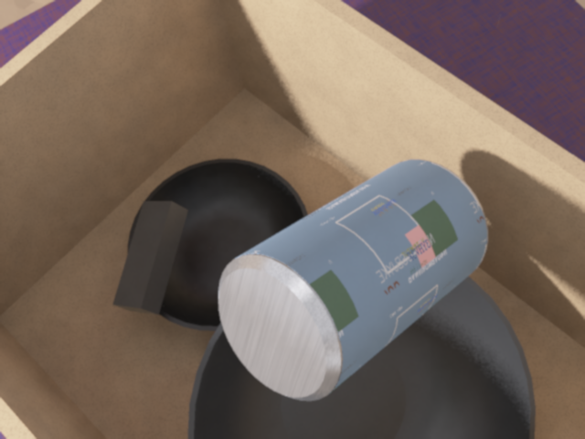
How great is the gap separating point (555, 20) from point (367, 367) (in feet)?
1.016

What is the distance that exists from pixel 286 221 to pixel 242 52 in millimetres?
121

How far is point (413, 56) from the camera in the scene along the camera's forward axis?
1.270 feet

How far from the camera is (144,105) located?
20.15 inches

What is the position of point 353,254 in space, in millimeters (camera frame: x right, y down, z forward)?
(24, 14, 310)

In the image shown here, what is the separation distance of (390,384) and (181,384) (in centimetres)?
13.5

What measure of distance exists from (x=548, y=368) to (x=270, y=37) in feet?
0.877

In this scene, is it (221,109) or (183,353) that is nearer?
(183,353)

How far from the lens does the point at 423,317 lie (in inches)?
18.15

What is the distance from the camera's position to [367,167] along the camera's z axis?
52.7 centimetres

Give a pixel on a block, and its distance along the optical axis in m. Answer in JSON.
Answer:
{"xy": [151, 257], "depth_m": 0.483}

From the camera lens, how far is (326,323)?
291 mm

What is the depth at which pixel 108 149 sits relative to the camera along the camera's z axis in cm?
51.1

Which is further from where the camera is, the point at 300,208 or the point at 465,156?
the point at 300,208

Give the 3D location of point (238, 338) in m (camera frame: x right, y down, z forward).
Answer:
(-0.023, 0.050, 0.329)

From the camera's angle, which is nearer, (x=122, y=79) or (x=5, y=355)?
(x=5, y=355)

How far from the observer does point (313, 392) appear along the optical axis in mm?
308

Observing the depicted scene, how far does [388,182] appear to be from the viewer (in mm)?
356
